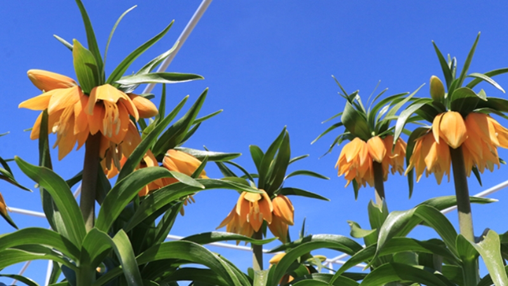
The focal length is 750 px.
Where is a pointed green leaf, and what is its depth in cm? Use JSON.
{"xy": [58, 198], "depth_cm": 77.9}
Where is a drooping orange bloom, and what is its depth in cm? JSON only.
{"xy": [82, 110], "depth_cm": 84.1}
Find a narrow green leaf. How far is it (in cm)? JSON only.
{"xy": [173, 196], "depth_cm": 80.8}
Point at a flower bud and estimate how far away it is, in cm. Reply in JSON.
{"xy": [49, 80], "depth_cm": 87.9}
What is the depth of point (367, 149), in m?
1.234
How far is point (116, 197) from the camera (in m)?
0.789
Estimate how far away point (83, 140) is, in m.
0.855
